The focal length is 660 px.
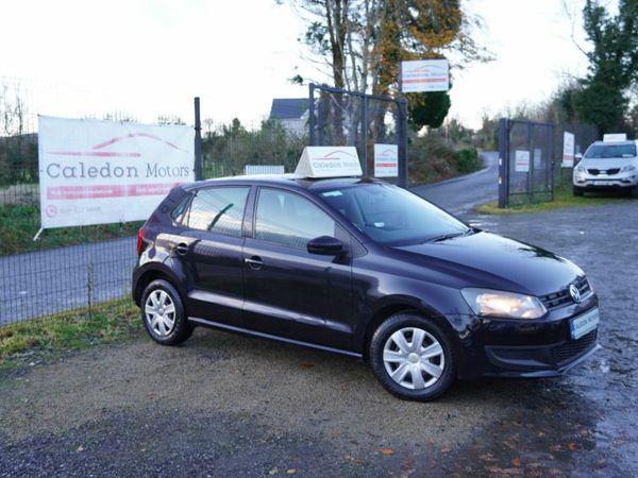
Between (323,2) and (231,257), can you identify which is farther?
(323,2)

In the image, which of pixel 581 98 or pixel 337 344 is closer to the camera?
pixel 337 344

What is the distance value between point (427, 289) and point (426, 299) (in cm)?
7

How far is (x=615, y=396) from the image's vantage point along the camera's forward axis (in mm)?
4781

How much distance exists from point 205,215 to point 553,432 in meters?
3.50

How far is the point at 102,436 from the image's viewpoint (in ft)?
14.2

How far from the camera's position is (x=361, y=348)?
16.4 ft

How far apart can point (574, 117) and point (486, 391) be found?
32439mm

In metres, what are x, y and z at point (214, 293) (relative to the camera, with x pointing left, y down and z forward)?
(0.93, 0.49, 5.84)

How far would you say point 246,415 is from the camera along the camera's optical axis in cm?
459

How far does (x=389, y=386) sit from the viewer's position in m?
4.82

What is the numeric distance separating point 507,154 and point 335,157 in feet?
41.1

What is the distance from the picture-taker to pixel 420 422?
14.5 ft

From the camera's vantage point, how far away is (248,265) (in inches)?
219

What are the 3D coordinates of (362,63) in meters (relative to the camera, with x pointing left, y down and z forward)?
(-1.65, -6.76, 25.20)

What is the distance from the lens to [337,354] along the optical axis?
5.14m

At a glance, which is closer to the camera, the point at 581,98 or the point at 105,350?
the point at 105,350

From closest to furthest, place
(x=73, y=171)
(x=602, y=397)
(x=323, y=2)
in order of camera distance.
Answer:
(x=602, y=397), (x=73, y=171), (x=323, y=2)

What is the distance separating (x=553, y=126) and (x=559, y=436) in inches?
751

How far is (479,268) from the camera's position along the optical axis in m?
4.70

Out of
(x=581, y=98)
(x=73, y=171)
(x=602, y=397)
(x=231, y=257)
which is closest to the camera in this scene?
(x=602, y=397)

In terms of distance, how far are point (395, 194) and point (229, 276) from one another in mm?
1717

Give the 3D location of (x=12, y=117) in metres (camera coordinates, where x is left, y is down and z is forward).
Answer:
(4.50, -1.79, 9.62)
